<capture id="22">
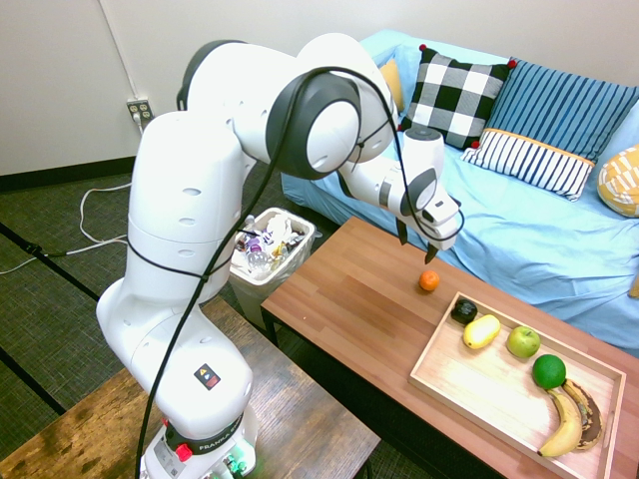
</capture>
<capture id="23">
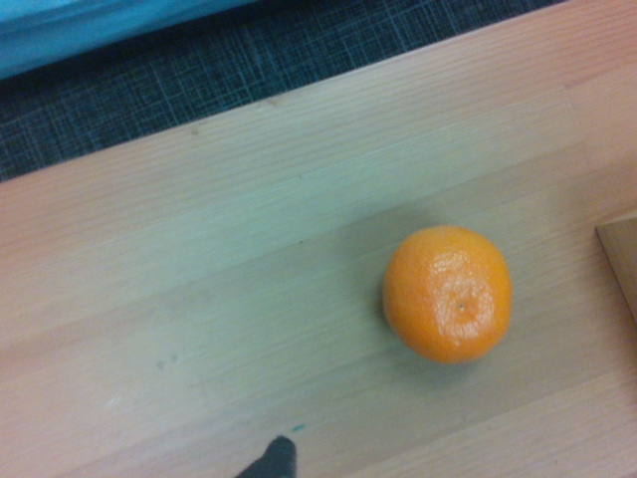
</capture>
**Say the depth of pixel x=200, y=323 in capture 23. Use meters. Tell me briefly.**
About 0.267 metres.

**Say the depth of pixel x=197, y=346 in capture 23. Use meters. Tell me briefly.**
Its depth is about 0.265 metres.

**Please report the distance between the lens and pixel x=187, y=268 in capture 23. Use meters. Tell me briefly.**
Estimated at 0.271 metres.

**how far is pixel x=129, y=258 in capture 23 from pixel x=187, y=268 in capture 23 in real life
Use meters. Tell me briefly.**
Roughly 0.026 metres in a straight line.

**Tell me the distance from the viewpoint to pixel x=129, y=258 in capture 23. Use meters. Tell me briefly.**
The camera is 0.270 metres from pixel x=129, y=258 in capture 23.

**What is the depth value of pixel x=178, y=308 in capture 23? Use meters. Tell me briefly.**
I'd say 0.268 metres.

